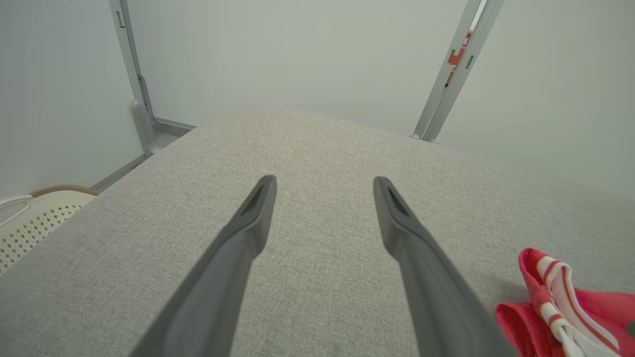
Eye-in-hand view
Input: So how far away from us is the garment seen at 545,297 in this picture (inches)?
Output: 6.8 in.
Input: So how far away from us is the spot at 120,168 in this picture (inches)?
Output: 26.4 in.
Input: So how far away from us is the spot at 483,135 in this picture (inches)?
Output: 29.6 in.
Input: So how far away from us is the spot at 330,234 in this picture (inches)?
Output: 9.8 in.
Input: So how far away from us is the spot at 362,143 in this picture (inches)?
Output: 16.1 in.
Input: So how far away from us is the spot at 160,55 in this picture (inches)?
Output: 31.7 in.
Input: Out of the spot at 291,146 and the spot at 319,181, which is closer in?
Output: The spot at 319,181.
